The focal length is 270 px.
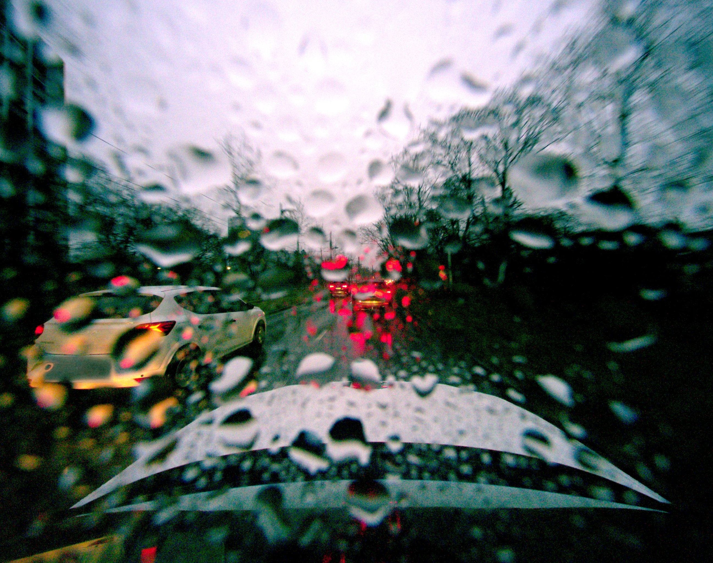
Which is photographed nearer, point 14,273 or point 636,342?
point 636,342

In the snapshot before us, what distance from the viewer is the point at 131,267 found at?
112ft

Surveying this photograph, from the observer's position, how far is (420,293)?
19409 mm

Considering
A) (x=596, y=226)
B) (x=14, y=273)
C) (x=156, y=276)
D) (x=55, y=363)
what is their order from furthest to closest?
(x=156, y=276) > (x=14, y=273) > (x=596, y=226) > (x=55, y=363)

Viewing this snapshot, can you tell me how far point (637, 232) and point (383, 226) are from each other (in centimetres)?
2675

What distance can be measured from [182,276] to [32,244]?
23330mm

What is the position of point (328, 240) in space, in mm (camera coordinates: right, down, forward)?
(-3983, -4719, 32479)

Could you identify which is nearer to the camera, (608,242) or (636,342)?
(636,342)

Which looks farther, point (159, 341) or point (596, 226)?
point (596, 226)

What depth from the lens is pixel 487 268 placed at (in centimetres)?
1626

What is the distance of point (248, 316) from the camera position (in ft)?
18.7

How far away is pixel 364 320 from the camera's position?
11260 millimetres

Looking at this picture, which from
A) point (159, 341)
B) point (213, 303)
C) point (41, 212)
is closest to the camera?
point (159, 341)

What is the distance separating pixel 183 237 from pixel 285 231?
8519 millimetres

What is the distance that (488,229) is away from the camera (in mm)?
12648

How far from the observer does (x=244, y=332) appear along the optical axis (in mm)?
5387

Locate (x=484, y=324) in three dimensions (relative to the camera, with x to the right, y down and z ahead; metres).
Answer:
(3.48, 1.25, 7.53)

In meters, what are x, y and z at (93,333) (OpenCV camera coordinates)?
(-2.74, 0.54, 2.72)

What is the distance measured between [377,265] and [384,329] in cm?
270

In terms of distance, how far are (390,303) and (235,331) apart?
23.5 feet

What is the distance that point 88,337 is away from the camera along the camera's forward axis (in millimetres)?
2671

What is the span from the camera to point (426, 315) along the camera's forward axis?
10.2 m

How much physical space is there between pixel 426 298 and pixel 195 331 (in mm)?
13084
